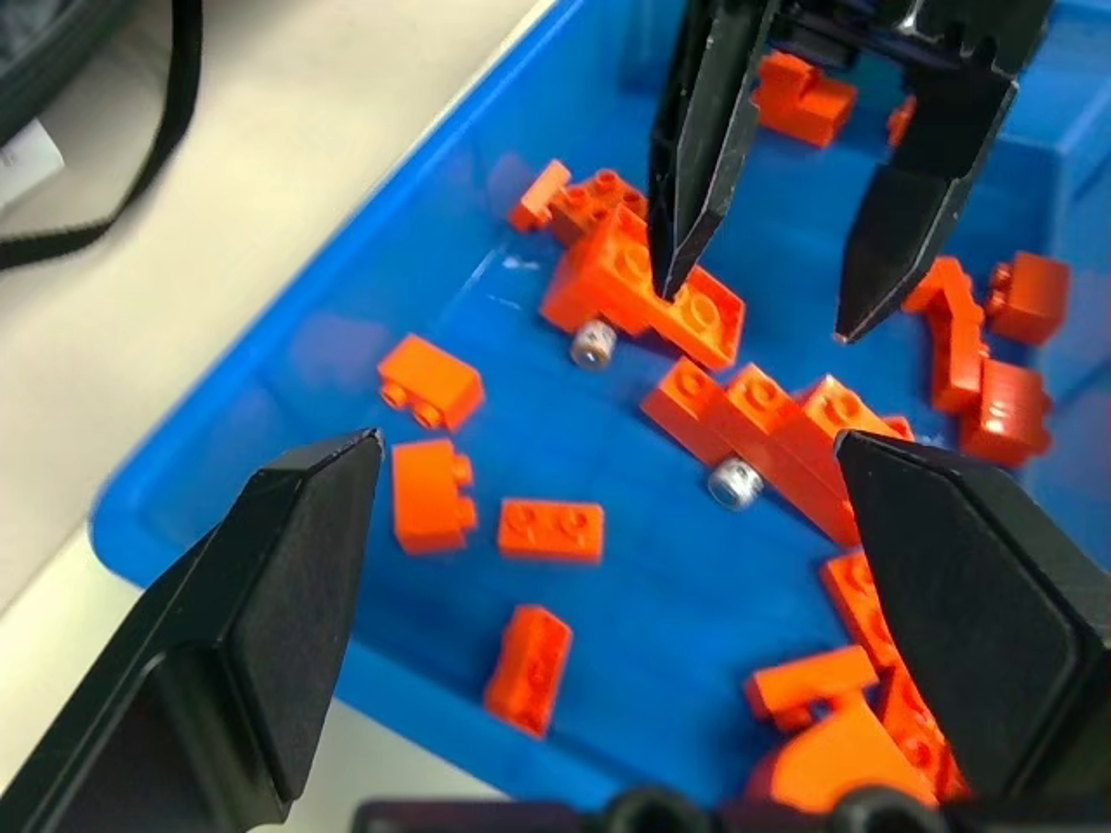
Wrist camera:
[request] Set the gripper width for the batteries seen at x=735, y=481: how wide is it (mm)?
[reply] approx. 15 mm
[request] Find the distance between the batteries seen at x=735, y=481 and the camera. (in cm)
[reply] approx. 20.1 cm
